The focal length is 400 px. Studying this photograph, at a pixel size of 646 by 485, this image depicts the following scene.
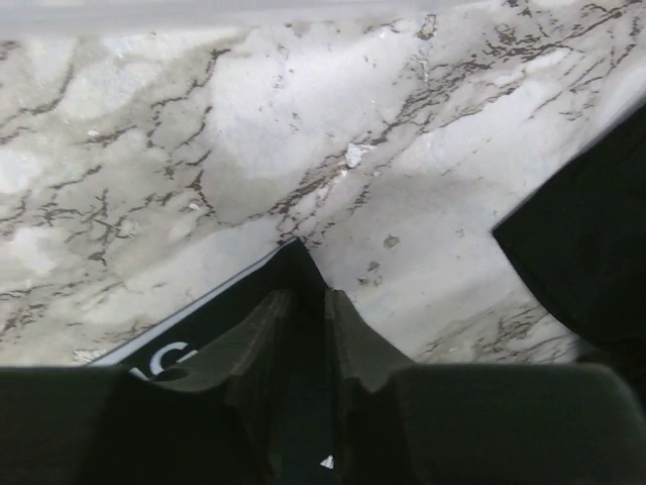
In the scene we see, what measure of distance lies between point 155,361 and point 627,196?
0.20 metres

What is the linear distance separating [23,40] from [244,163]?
64mm

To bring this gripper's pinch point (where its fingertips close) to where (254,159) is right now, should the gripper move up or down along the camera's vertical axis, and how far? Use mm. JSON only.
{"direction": "up", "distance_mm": 47}

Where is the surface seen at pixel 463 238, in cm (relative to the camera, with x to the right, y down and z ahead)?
(5.5, -0.3, 15.8)

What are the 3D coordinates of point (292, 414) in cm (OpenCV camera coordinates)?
(-1.6, 7.8, 18.3)

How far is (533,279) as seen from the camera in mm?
171

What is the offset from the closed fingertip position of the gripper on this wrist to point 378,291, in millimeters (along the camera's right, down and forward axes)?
(28, -1, 12)

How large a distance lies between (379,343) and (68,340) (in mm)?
119

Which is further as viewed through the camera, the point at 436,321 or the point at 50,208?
the point at 436,321

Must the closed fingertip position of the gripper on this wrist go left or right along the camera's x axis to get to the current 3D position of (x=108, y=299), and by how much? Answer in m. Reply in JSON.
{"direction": "left", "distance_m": 0.070}

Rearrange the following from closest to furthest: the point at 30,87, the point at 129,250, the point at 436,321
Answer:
1. the point at 30,87
2. the point at 129,250
3. the point at 436,321

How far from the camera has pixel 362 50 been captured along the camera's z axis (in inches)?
4.70

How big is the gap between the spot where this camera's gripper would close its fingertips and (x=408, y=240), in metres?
0.04

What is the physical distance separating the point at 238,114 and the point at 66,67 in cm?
4.7

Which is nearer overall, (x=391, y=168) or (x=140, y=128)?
(x=140, y=128)

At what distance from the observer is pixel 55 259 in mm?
129

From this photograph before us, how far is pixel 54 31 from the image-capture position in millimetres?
102

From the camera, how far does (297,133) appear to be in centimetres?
12.7

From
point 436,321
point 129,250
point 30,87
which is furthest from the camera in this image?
point 436,321

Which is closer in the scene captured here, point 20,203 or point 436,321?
point 20,203

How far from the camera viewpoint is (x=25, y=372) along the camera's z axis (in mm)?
34

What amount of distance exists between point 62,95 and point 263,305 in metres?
0.08

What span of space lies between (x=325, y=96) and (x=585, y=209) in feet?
0.37

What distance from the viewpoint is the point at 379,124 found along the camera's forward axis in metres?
0.13

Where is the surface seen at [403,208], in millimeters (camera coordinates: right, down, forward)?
(28, -14, 147)

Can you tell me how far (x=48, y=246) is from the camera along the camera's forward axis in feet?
0.41

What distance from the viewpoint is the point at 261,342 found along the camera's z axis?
9.3 centimetres
